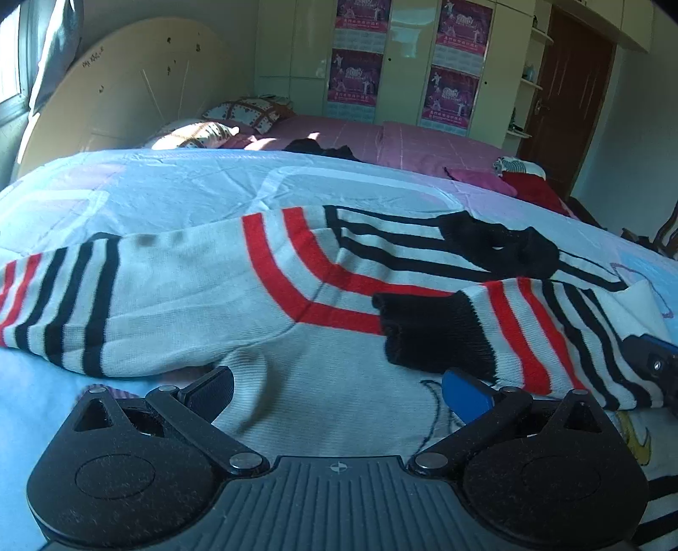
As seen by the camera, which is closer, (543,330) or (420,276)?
(543,330)

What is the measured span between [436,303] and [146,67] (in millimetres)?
1455

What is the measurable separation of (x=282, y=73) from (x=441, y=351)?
8.427 feet

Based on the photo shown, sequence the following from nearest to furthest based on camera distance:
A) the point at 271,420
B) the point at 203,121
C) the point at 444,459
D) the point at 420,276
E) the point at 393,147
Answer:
the point at 444,459, the point at 271,420, the point at 420,276, the point at 203,121, the point at 393,147

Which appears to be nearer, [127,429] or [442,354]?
[127,429]

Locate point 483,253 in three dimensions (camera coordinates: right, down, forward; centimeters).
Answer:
(13.9, -4.0, 28.5)

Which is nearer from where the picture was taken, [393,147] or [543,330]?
[543,330]

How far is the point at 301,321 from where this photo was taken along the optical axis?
201 mm

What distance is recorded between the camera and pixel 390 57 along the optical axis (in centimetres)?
183.9

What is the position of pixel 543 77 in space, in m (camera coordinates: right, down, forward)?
(1.877, -2.005, 1.946)

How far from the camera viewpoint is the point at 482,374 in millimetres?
173

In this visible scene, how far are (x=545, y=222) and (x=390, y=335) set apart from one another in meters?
0.347

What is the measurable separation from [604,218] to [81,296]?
3.551 m

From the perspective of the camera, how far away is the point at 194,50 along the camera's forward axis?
1130 millimetres

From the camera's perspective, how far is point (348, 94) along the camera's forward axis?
2072 millimetres

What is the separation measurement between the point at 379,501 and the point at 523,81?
3.078 meters

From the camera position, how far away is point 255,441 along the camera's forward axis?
5.51 inches

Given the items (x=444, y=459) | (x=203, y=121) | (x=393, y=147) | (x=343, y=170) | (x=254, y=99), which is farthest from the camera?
(x=254, y=99)

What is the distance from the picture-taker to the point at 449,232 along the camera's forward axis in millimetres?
303

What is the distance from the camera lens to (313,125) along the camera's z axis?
1.628 m

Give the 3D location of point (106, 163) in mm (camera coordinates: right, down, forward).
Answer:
(-399, -224, 398)

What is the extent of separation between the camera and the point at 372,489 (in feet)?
0.178

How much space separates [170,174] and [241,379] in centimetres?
34.6
